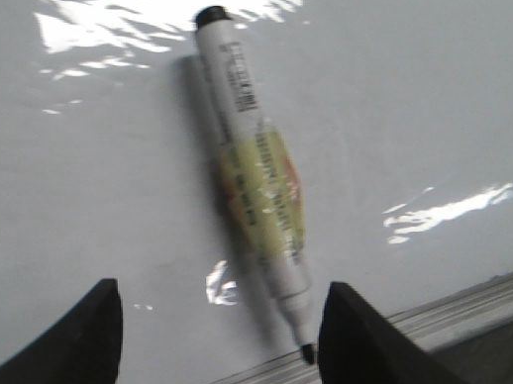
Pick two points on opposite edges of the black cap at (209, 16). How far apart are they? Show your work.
Real span ≈ 1.1 cm
Edges: (195, 21), (224, 11)
Apparent span = √((224 - 195)² + (21 - 11)²) = 31 px
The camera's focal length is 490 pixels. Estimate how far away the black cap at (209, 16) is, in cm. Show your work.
Distance from the camera = focal length · real span / apparent span = 490 · 1.1 / 31 = 17.4 cm
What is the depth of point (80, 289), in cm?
17.3
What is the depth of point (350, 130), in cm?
21.1
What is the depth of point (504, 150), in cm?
23.4
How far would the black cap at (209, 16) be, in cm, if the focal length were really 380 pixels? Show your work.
Distance from the camera = focal length · real span / apparent span = 380 · 1.1 / 31 = 13.5 cm
